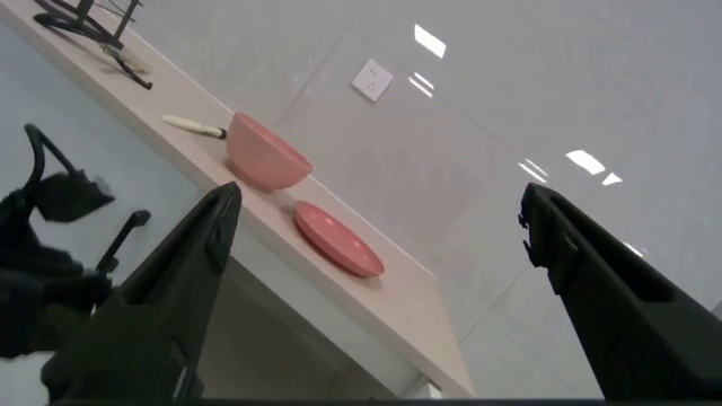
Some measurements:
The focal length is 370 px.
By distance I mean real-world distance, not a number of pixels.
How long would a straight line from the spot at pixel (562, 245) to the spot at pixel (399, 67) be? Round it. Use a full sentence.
The 3D distance between the spot at pixel (562, 245) and the spot at pixel (399, 67) comes to 96 centimeters.

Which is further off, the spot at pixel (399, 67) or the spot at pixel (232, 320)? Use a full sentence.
Of the spot at pixel (399, 67) and the spot at pixel (232, 320), the one farther from the camera is the spot at pixel (399, 67).

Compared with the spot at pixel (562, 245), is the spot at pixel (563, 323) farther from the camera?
Yes.

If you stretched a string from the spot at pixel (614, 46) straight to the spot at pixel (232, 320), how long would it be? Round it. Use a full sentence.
The Euclidean distance from the spot at pixel (614, 46) to the spot at pixel (232, 320) measures 112 centimeters.

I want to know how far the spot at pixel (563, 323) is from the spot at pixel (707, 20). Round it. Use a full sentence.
Going straight from the spot at pixel (563, 323) to the spot at pixel (707, 20) covers 80 centimeters.

